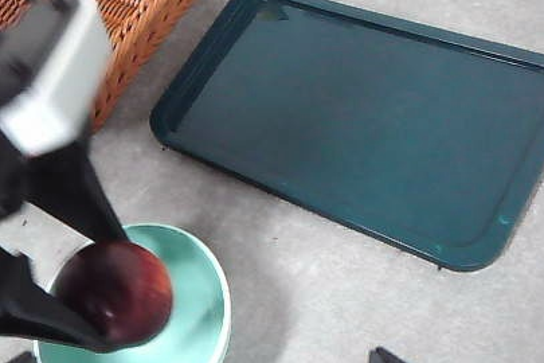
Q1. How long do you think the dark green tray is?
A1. ~10.5 in

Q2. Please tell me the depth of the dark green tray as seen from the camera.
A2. ~16.1 in

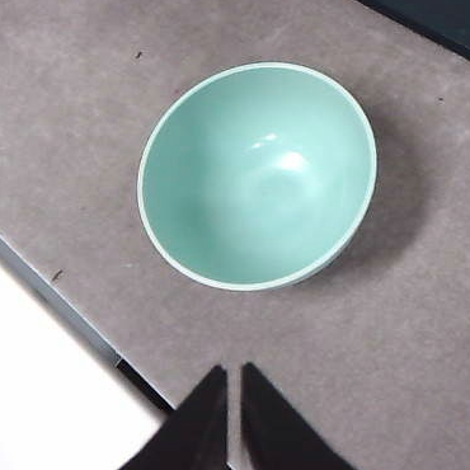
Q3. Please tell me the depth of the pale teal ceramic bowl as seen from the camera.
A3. ~13.2 in

